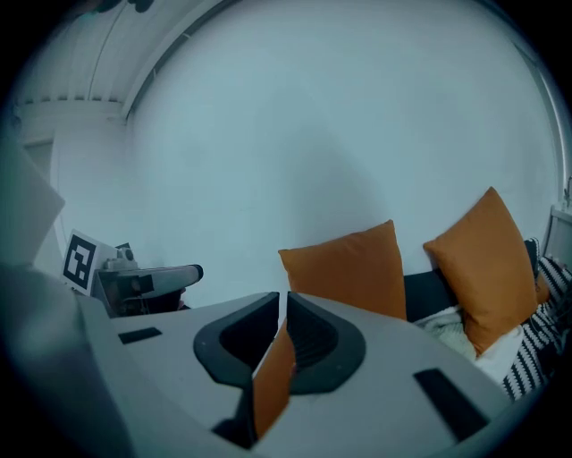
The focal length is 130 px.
Locate a large pillow with one point.

(353, 267)

Work out how much farther the surface at (204, 236) lies from the camera than the surface at (305, 117) does. Answer in millimeters. Number only.

351

Checking: how far is the surface at (231, 214) from my camera right now in millimeters? Number only.

630

